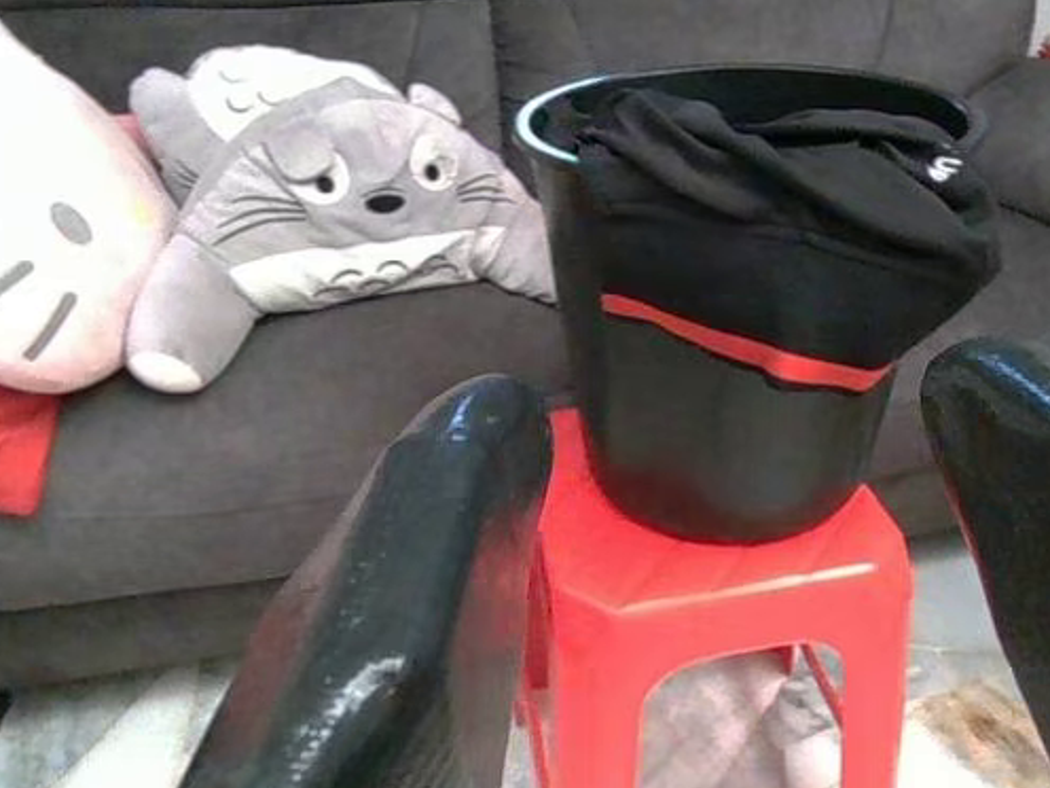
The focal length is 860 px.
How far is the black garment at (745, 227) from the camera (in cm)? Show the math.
Physical size ~ 20.6 cm
Edges: (601, 214), (995, 251)
Apparent size = sqrt((995 - 601)**2 + (251 - 214)**2) = 396 px
Distance from the camera = focal length * physical size / apparent size = 860 * 20.6 / 396 = 44.7 cm
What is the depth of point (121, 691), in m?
1.065
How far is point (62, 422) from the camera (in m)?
0.809
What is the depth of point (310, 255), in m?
0.879
